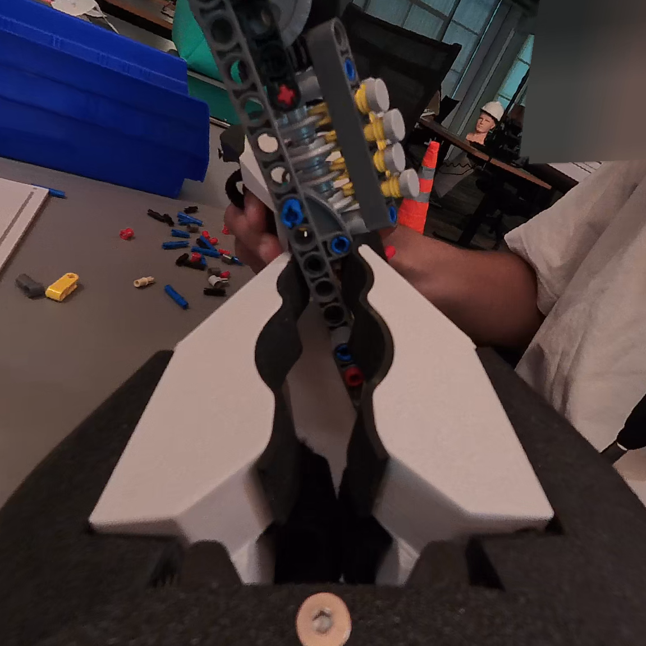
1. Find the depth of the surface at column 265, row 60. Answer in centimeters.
10.3 centimeters
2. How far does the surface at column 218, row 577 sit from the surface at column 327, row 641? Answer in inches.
0.6 inches
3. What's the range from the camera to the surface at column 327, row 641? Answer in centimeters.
5.3 centimeters
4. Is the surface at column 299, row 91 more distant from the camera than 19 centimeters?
nope
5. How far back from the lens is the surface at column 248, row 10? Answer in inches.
3.9 inches
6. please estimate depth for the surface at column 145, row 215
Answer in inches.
15.9 inches
